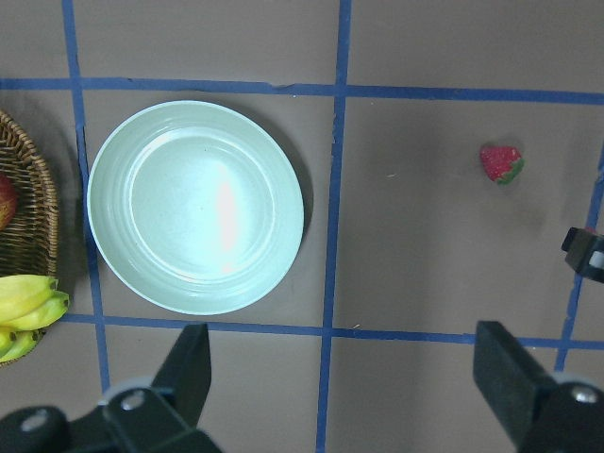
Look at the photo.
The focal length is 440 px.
Hooking the red strawberry near (502, 160) and towing it leftward across the picture would take it which way, away from the centre or toward the centre?

toward the centre

Would you be wrong to say the pale mint plate near (195, 212) is in neither the centre nor the left of the picture?

yes

